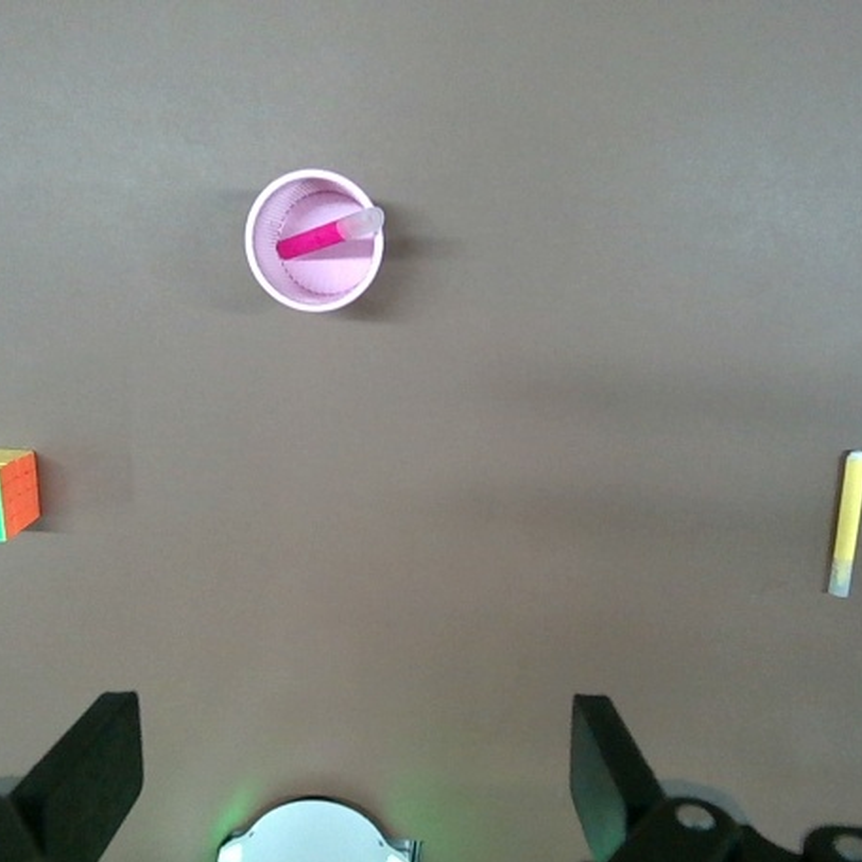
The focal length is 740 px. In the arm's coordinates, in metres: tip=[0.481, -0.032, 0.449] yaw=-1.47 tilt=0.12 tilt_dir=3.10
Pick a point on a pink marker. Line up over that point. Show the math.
Pink marker: pixel (358, 225)
Spot straight below the gripper: (400, 425)
Offset right in the picture ~ -0.022 m
Offset up in the picture ~ 0.148 m
Picture right, in the arm's axes = (cos(yaw), sin(yaw)) = (cos(-1.47), sin(-1.47)) = (0.101, -0.995)
Picture up, in the arm's axes = (-sin(yaw), cos(yaw)) = (0.995, 0.101)
Move = offset right * picture right + offset up * picture up = -0.022 * (0.101, -0.995) + 0.148 * (0.995, 0.101) = (0.145, 0.037) m
Goal = tip + move = (0.481, -0.032) + (0.145, 0.037) = (0.626, 0.005) m
Distance to move = sqrt(0.145**2 + 0.037**2) = 0.150 m
Lined up before the move (within 0.02 m)? 0.150 >= 0.02, so no
